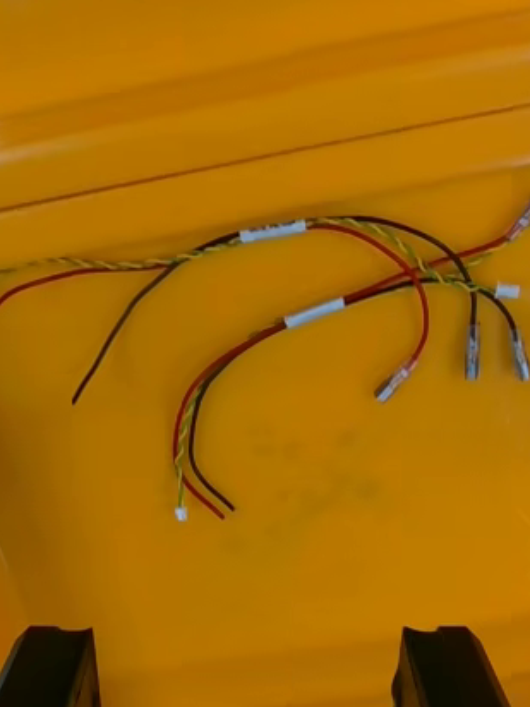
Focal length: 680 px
Estimate how far from the lens the point at [45, 574] is. Report lengths in millimeters. Number only. -> 312
Figure out whether the point at [223, 205] or the point at [57, 400] is nearer the camera. -> point at [223, 205]
Tell me if the point at [376, 201] is farther away than the point at [93, 592]. Return a boolean. -> False
Work out how far the point at [290, 184] is from the point at [335, 60]. Report lengths in millimeters. Number only. -> 61
How distant is the point at [45, 574] from the point at [57, 400]? Report lengths in millimeters. Number only. -> 93
Tell me the distance from the camera to the point at [290, 184]. Report lengths in millimeters. Number only. -> 175
